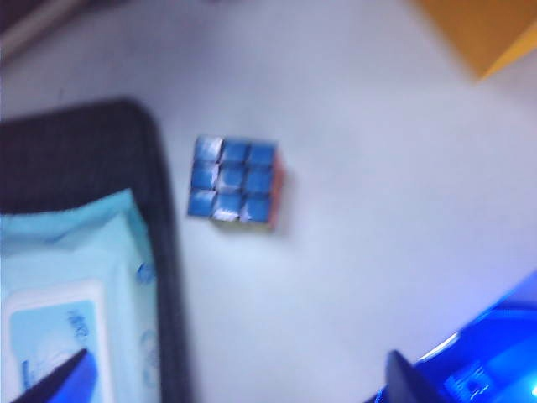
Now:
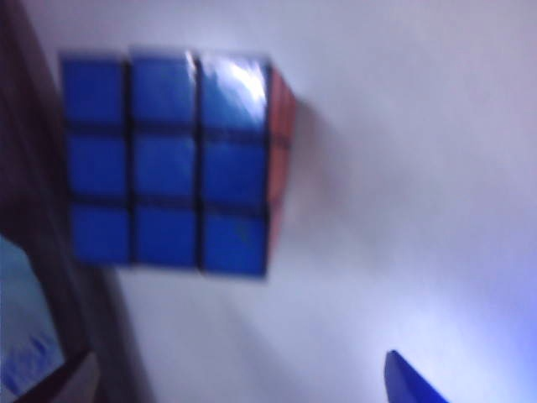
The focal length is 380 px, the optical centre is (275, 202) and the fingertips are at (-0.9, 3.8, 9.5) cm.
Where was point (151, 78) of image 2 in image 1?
[230, 146]
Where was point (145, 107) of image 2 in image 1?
[227, 156]
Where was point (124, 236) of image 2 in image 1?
[211, 203]
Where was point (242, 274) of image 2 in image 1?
[257, 222]
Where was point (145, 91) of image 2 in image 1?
[227, 151]
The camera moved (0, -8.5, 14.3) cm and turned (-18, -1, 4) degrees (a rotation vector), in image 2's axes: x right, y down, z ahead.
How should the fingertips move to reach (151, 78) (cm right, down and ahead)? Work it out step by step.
Match in image 1: (230, 146)
Lens distortion: small
With the camera's turn undone = (230, 146) rotated by (18, 1, -4) degrees = (224, 17)
Disparity in x = 224 - 151 = 73 px
Pixels from centre = 224 - 275 = -51 px
Depth = (focal length × move right - pixels from centre × move ahead) / disparity = (380 × 0 - (-51) × 14.3) / 73 = (0 - (-729.3)) / 73 = 729.3 / 73 = 10.0 cm
Right of the camera = (x - centre x) × depth / focal length = (151 - 275) × 10.0 / 380 = -3.3 cm
Down from the camera = (y - centre y) × depth / focal length = (78 - 202) × 10.0 / 380 = -3.3 cm
Offset = (right, down, depth) - fingertips = (-3.3, -3.3, 10.0) - (-0.9, 3.8, 9.5) = (-2.4, -7.1, 0.5) cm
Would the fingertips close on that exact spot? no
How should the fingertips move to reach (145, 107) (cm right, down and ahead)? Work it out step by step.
Match in image 1: (227, 156)
Lens distortion: small
With the camera's turn undone = (227, 156) rotated by (18, 1, -4) degrees = (222, 30)
Disparity in x = 222 - 145 = 77 px
Pixels from centre = 222 - 275 = -53 px
Depth = (focal length × move right - pixels from centre × move ahead) / disparity = (380 × 0 - (-53) × 14.3) / 77 = (0 - (-757.9)) / 77 = 757.9 / 77 = 9.8 cm
Right of the camera = (x - centre x) × depth / focal length = (145 - 275) × 9.8 / 380 = -3.4 cm
Down from the camera = (y - centre y) × depth / focal length = (107 - 202) × 9.8 / 380 = -2.5 cm
Offset = (right, down, depth) - fingertips = (-3.4, -2.5, 9.8) - (-0.9, 3.8, 9.5) = (-2.5, -6.3, 0.3) cm
Would the fingertips close on that exact spot? no
